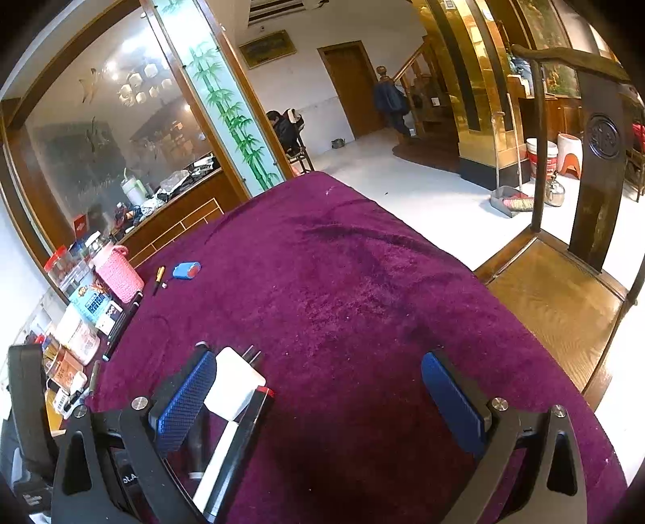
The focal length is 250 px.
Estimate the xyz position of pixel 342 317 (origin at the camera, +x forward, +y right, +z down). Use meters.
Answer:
(0.210, 0.021, 0.034)

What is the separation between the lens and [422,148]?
95.53 inches

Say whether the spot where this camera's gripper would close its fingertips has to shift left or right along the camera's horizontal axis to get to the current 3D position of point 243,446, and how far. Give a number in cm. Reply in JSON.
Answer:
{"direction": "left", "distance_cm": 5.2}

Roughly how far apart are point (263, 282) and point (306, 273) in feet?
0.19

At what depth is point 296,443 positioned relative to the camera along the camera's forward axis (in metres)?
0.14

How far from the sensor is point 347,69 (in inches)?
133.14

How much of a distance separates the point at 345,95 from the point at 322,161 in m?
1.57

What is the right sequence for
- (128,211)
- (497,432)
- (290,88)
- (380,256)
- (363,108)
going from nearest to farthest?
(497,432), (380,256), (128,211), (290,88), (363,108)

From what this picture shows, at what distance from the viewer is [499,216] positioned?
127.4 centimetres

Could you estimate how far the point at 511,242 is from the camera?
0.50m

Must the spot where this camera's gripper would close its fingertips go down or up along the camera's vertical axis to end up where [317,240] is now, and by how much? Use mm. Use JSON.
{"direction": "up", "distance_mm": 85}

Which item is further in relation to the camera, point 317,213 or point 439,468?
point 317,213

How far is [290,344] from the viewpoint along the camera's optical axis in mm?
209

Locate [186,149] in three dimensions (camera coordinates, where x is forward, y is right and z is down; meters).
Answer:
(1.025, -0.685, -0.663)

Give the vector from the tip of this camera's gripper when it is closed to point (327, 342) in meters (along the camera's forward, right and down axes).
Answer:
(0.066, 0.007, 0.016)

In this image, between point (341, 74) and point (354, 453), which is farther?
point (341, 74)

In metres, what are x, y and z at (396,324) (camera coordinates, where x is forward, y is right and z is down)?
(0.180, 0.060, 0.036)

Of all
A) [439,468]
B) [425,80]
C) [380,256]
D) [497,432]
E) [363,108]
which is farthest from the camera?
[363,108]

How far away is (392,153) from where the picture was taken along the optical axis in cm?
285.9

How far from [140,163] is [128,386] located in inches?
49.96

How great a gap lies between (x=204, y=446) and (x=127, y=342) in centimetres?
30.1

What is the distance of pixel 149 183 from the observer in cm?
104.8

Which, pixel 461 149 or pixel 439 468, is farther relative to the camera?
pixel 461 149

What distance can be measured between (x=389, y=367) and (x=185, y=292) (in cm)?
34.7

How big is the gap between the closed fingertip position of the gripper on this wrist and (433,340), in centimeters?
8.2

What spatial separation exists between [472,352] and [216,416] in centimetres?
20.3

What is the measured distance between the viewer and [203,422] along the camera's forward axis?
17.3 cm
